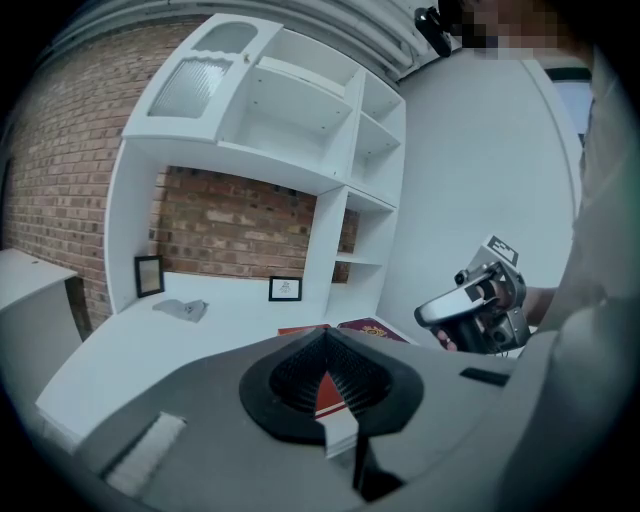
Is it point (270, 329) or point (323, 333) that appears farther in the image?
point (270, 329)

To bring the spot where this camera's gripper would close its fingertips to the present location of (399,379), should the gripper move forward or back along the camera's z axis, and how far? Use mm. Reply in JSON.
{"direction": "back", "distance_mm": 63}

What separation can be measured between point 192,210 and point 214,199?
10.8cm

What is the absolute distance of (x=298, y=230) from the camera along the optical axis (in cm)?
75.3

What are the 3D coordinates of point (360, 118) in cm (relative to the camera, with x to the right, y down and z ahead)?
(15.1, -55.4, 47.7)

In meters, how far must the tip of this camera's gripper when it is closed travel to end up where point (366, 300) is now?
0.658

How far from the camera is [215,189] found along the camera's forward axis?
544 millimetres

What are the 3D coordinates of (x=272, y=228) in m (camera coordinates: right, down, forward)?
(-0.240, -0.128, 0.693)

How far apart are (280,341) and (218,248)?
68.1cm

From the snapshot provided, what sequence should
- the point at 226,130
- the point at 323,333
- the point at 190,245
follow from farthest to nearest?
the point at 190,245 → the point at 226,130 → the point at 323,333

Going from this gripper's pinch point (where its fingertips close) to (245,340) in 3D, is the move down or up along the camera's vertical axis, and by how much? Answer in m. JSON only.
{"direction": "down", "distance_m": 0.190}

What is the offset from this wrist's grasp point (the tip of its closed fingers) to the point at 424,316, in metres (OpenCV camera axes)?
(0.098, 0.011, 0.024)

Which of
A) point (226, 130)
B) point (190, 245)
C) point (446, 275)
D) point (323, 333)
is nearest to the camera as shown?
point (323, 333)

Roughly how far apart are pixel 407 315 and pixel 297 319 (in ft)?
2.391

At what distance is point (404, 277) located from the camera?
3.000 feet

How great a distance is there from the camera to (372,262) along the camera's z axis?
612 mm

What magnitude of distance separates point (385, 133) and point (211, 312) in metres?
0.998

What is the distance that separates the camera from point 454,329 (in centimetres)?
12.7

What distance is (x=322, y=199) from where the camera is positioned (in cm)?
62.4

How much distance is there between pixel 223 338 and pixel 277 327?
17.5cm

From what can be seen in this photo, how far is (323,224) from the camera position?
0.596 m

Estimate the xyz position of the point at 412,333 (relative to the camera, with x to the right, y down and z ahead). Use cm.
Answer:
(56.6, 49.7, 81.3)

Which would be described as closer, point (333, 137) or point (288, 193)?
point (333, 137)

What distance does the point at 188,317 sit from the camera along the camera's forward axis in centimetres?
35.5

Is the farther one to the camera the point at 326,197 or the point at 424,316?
the point at 326,197

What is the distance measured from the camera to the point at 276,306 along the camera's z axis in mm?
605

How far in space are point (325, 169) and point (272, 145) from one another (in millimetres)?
259
